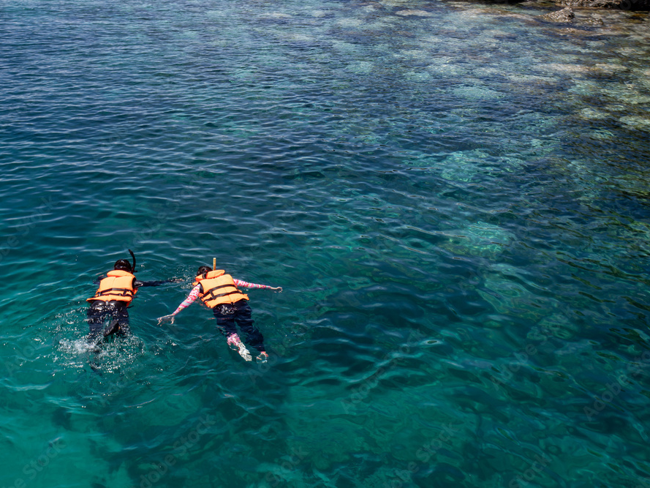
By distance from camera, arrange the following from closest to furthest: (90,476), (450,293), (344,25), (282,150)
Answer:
(90,476), (450,293), (282,150), (344,25)

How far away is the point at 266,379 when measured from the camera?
10845 mm

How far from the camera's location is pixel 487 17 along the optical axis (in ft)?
155

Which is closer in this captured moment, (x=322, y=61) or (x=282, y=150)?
(x=282, y=150)

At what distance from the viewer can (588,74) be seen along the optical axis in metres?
31.7

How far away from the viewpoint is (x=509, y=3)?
172ft

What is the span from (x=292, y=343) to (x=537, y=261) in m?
8.14

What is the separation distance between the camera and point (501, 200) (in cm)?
1798

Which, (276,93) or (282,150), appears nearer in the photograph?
(282,150)

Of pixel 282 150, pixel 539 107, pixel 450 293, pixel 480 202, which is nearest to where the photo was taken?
pixel 450 293

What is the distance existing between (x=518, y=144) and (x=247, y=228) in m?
13.6

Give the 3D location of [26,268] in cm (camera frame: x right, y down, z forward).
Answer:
(-881, 71, 1425)

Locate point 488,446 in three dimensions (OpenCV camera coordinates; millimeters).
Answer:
(3227, 3992, 9497)

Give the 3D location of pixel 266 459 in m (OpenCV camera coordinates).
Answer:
(-1.12, 4.12, 9.24)

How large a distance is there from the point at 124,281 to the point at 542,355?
34.2ft

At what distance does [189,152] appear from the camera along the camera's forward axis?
21.3 metres

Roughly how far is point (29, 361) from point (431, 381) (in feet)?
30.3

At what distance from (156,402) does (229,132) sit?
626 inches

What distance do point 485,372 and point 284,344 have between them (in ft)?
15.6

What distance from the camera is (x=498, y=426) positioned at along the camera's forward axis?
992 cm

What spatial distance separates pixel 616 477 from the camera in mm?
9004

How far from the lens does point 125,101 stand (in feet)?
87.6
